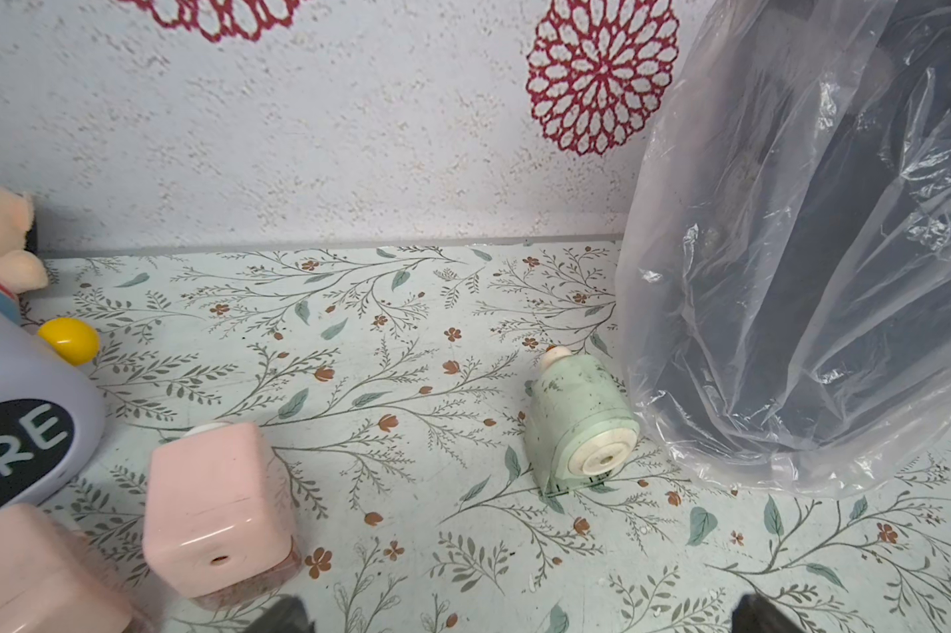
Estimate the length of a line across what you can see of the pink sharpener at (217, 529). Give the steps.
Physical size ≈ 10.2 cm
Edges: (200, 426), (230, 605)
Apparent size = √((230 − 200)² + (605 − 426)²) = 181 px
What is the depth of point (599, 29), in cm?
44.3
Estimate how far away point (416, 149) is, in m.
0.477
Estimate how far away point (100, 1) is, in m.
0.344
